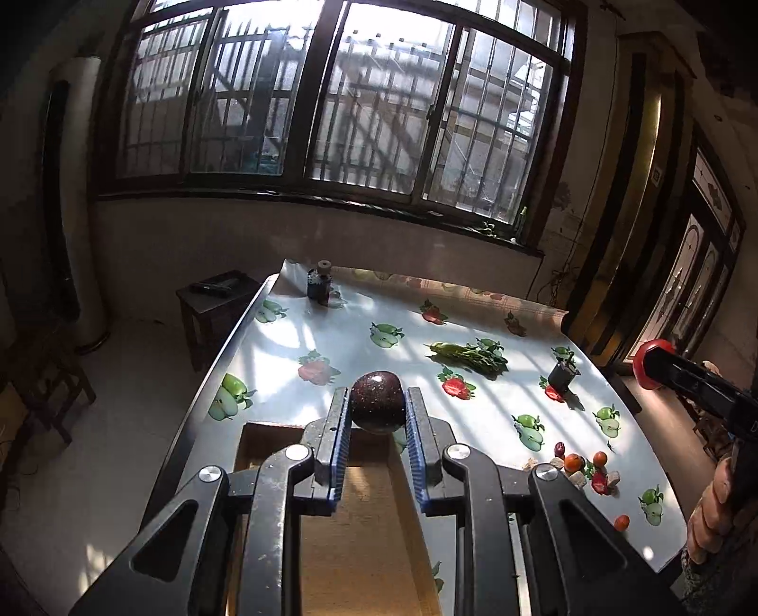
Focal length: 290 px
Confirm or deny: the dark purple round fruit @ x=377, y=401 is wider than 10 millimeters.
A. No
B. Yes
B
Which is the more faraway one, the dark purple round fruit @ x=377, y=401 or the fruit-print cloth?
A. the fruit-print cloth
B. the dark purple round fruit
A
